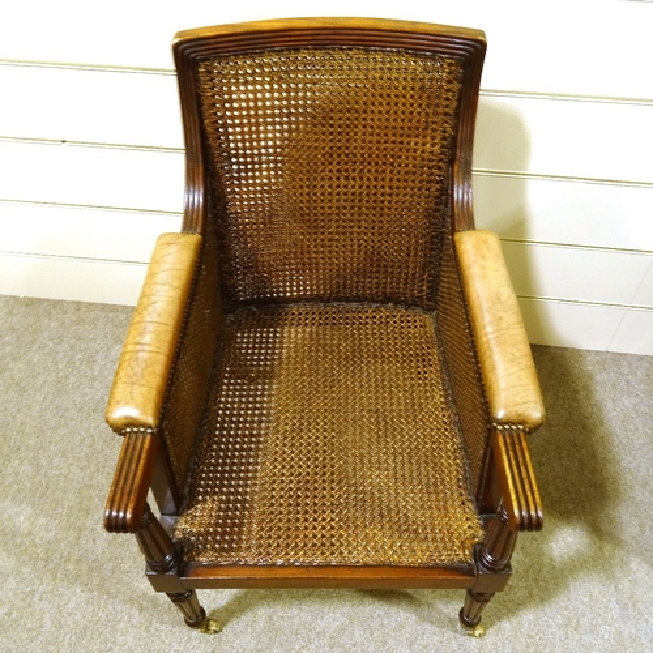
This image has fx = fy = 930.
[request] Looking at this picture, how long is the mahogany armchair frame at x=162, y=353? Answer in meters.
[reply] Approx. 0.920 meters.
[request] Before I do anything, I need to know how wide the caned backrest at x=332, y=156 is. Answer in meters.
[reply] Approx. 0.495 meters.
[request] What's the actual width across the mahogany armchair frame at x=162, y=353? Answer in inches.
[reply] Approx. 25.8 inches.
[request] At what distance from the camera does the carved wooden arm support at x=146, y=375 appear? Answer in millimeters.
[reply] Approx. 1426 millimeters.
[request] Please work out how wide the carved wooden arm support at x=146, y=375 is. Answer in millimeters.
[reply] Approx. 78 millimeters.
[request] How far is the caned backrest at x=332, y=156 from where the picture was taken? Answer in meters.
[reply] Approx. 1.669 meters.
